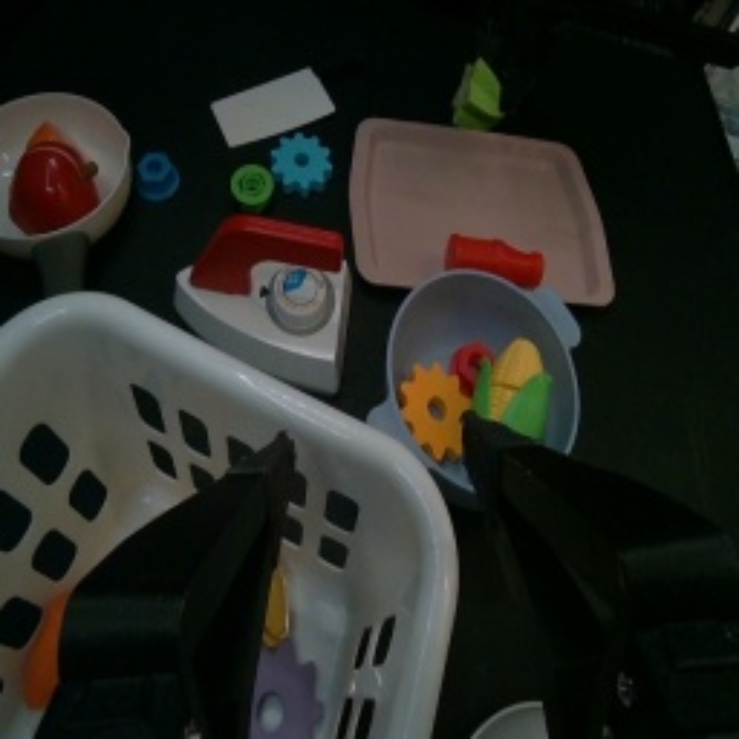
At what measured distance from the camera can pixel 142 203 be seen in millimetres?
366

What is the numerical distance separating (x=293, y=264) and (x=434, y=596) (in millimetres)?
173

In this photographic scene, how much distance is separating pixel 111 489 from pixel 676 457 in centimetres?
39.0

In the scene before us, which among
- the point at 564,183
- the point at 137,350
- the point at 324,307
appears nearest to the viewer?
the point at 137,350

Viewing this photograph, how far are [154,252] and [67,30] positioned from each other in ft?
0.76

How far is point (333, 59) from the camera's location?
0.46 metres

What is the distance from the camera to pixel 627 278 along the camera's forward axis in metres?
0.40

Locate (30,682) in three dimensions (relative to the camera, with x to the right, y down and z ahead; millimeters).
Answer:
(-171, 117, 226)

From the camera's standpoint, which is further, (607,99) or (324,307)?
(607,99)

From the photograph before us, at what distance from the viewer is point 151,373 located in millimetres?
221

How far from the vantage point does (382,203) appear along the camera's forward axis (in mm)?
392

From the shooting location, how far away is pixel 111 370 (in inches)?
8.96

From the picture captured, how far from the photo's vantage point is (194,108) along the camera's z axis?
41.2 centimetres

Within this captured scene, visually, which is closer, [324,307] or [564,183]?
[324,307]

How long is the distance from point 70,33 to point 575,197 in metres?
0.50

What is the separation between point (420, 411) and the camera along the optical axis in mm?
293

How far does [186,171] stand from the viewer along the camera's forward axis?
382mm

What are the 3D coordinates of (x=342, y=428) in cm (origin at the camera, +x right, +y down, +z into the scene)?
(-1.3, 1.9, 20.3)

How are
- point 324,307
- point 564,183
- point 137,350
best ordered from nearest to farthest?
1. point 137,350
2. point 324,307
3. point 564,183

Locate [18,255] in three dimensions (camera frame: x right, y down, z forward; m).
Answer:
(-0.251, -0.063, 0.319)

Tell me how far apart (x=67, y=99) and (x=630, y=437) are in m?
0.49

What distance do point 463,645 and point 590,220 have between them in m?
0.30
